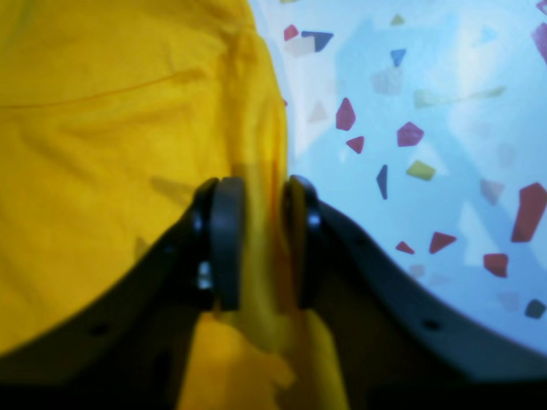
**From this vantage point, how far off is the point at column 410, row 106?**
Around 4.9 in

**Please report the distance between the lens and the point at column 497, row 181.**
Around 4.7 in

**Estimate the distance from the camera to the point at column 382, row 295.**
Around 2.4 in

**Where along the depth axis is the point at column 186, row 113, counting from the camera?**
Around 5.2 in

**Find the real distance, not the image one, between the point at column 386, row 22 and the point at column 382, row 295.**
Around 4.4 in

